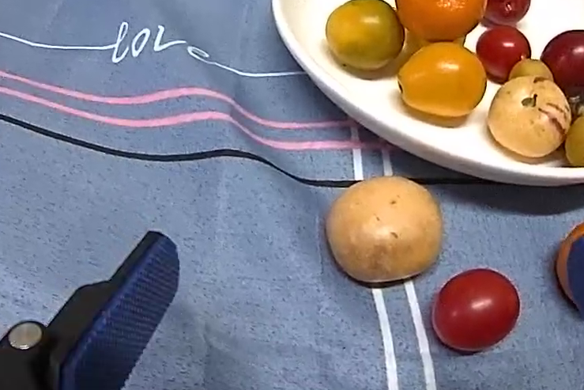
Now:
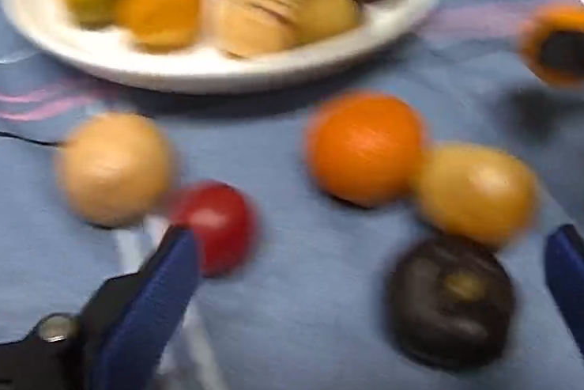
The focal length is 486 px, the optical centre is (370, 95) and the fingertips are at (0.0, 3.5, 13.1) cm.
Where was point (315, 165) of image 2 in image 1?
[562, 271]
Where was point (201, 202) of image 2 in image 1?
[482, 289]
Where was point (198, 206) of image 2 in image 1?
[479, 292]
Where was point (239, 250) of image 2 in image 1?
[502, 337]
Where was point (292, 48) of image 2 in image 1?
[557, 156]
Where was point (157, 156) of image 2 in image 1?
[435, 231]
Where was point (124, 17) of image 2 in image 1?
[402, 77]
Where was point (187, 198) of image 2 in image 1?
[460, 279]
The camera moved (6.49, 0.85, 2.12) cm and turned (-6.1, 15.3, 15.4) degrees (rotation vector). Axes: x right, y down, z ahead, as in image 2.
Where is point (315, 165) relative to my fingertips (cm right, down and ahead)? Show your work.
Match in image 1: (562, 271)
Lens distortion: too large to triangulate
Depth by eye ≈ 17.7 cm
Right of the camera = (x - centre x) · depth / focal length = (315 - 370) · 17.7 / 486 = -2.0 cm
Down from the camera = (y - centre y) · depth / focal length = (165 - 95) · 17.7 / 486 = 2.5 cm
Offset = (right, down, depth) - fingertips = (-2.0, 2.5, 17.7) - (0.0, 3.5, 13.1) = (-2.0, -1.0, 4.6) cm
Is that point where the fingertips would close? no
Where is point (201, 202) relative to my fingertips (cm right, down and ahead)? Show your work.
Match in image 1: (482, 289)
Lens distortion: too large to triangulate
Depth by eye ≈ 14.8 cm
Right of the camera ≈ -5.5 cm
Down from the camera ≈ 3.4 cm
Offset = (right, down, depth) - fingertips = (-5.5, 3.4, 14.8) - (0.0, 3.5, 13.1) = (-5.5, -0.1, 1.7) cm
Is that point where the fingertips would close? no
